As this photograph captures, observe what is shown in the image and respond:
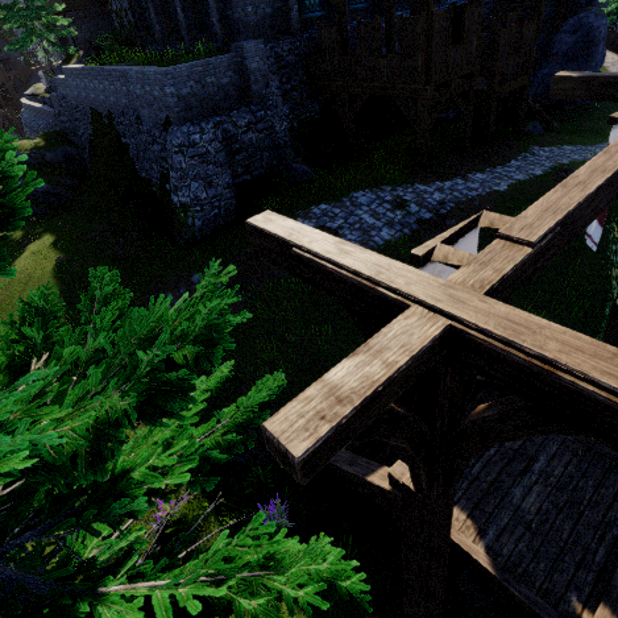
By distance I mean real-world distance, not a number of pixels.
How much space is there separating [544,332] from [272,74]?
692 inches

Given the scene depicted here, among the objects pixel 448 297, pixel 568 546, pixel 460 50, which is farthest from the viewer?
pixel 460 50

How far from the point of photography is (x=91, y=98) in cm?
2116

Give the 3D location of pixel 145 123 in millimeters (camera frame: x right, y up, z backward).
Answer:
(-6960, 7961, -17182)

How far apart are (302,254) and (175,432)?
2674 millimetres

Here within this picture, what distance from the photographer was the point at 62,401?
2910 millimetres

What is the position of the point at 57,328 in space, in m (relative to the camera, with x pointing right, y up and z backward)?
(-2.54, -0.18, -4.25)

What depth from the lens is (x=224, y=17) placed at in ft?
55.6

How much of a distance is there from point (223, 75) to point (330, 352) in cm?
1171

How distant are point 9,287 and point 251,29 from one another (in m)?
15.0

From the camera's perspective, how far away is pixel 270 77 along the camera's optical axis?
16401mm

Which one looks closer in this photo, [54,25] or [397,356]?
[397,356]

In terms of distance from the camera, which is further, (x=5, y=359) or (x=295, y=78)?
(x=295, y=78)

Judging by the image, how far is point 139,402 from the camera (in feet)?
8.49

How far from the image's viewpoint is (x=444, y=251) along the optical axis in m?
3.00

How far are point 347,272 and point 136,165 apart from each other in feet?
65.7

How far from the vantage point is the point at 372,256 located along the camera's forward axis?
2.77 meters

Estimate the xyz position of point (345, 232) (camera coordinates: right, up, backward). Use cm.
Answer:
(118, 249, -1333)

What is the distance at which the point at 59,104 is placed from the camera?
25.8m

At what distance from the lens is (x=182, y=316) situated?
2704 mm

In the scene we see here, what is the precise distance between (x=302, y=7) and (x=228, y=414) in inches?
754

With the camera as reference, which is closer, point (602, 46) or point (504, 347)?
point (504, 347)

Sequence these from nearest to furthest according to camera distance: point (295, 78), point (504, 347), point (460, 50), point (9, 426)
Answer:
point (504, 347)
point (9, 426)
point (460, 50)
point (295, 78)
